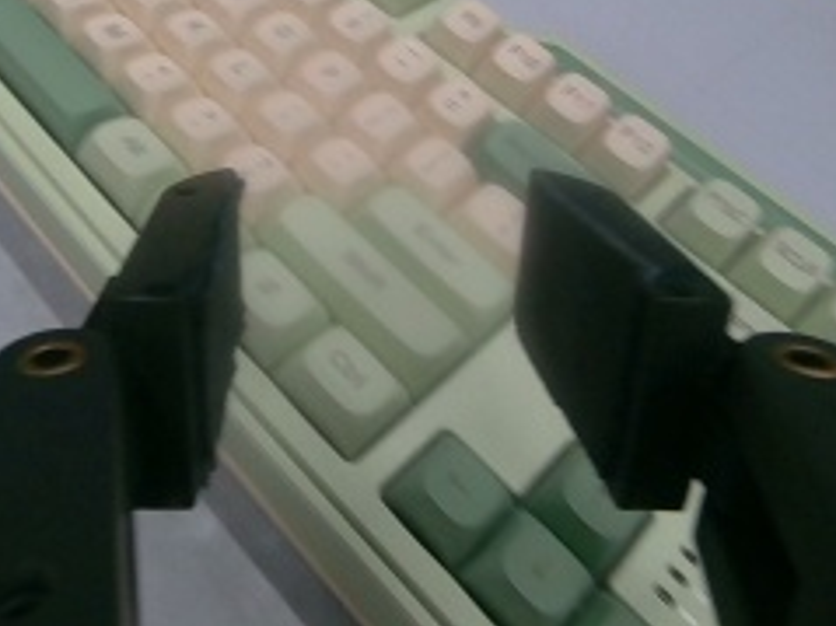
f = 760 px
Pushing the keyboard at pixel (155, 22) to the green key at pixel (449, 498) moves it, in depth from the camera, closer
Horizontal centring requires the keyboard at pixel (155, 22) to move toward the right.
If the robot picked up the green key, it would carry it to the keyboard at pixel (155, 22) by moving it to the left in the frame.
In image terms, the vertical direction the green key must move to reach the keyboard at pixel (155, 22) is up.
